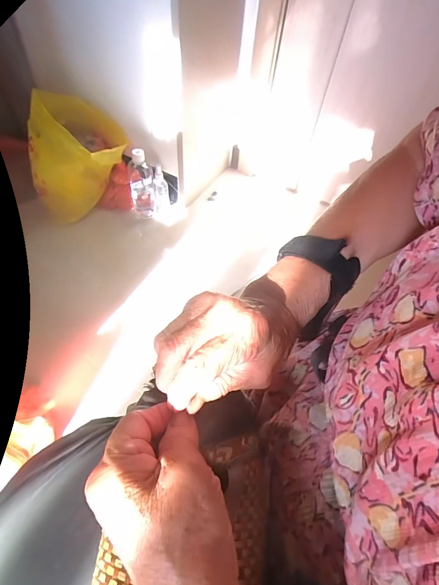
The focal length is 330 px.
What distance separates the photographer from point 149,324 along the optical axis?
30.98 inches

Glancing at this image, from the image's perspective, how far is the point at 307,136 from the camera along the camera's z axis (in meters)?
1.05

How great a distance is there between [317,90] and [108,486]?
111.0 cm

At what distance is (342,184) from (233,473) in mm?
964

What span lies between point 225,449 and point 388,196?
228 mm

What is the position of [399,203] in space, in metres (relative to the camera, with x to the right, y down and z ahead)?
(0.142, -0.070, 0.260)

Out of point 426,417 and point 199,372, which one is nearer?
point 426,417

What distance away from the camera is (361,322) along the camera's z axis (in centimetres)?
21.9

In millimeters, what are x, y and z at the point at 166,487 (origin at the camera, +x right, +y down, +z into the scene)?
(-25, 92, 156)

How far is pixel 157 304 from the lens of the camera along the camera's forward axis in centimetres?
82.3

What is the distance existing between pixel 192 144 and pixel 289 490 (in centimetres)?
109.0

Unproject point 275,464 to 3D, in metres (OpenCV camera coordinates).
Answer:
(0.043, 0.132, 0.253)

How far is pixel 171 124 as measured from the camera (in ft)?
3.40

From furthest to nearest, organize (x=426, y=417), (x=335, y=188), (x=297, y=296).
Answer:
(x=335, y=188) → (x=297, y=296) → (x=426, y=417)

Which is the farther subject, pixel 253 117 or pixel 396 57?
pixel 253 117

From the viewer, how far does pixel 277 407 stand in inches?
11.01

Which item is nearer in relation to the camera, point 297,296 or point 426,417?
point 426,417

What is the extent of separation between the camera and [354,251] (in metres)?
0.27

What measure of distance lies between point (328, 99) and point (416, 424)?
921 mm

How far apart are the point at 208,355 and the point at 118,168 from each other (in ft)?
3.06

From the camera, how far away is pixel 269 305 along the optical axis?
0.24 metres

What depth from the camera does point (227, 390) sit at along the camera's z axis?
0.707 feet

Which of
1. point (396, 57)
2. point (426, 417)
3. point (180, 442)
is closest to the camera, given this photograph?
point (426, 417)
